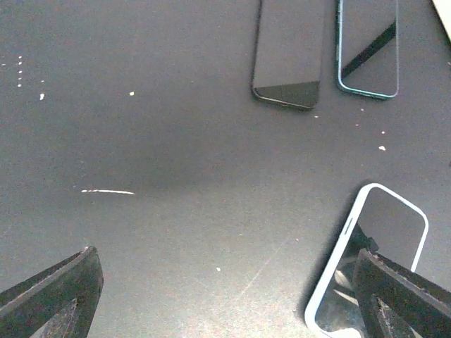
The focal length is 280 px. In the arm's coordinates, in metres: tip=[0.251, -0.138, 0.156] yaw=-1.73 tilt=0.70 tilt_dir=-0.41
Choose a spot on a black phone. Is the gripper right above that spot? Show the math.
Black phone: pixel (287, 67)
Going straight down, the gripper lands at: (193, 246)
Offset right in the picture ≈ 0.088 m
Offset up in the picture ≈ 0.176 m
Picture right, in the arm's axes = (cos(yaw), sin(yaw)) = (cos(-1.73), sin(-1.73)) = (-0.159, -0.987)
Picture up, in the arm's axes = (-sin(yaw), cos(yaw)) = (0.987, -0.159)
Move = offset right × picture right + offset up × picture up = 0.088 × (-0.159, -0.987) + 0.176 × (0.987, -0.159) = (0.160, -0.115) m
New position = tip + move = (0.251, -0.138) + (0.160, -0.115) = (0.411, -0.253) m
Distance to move = √(0.160² + (-0.115)²) = 0.197 m
Lined up (within 0.02 m)? 0.197 ≥ 0.02, so no
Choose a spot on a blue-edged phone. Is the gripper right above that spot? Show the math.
Blue-edged phone: pixel (367, 22)
Going straight down, the gripper lands at: (193, 246)
Offset right in the picture ≈ 0.186 m
Offset up in the picture ≈ 0.243 m
Picture right, in the arm's axes = (cos(yaw), sin(yaw)) = (cos(-1.73), sin(-1.73)) = (-0.159, -0.987)
Picture up, in the arm's axes = (-sin(yaw), cos(yaw)) = (0.987, -0.159)
Move = offset right × picture right + offset up × picture up = 0.186 × (-0.159, -0.987) + 0.243 × (0.987, -0.159) = (0.210, -0.222) m
New position = tip + move = (0.251, -0.138) + (0.210, -0.222) = (0.461, -0.360) m
Distance to move = √(0.210² + (-0.222)²) = 0.306 m
Lined up (within 0.02 m)? 0.306 ≥ 0.02, so no
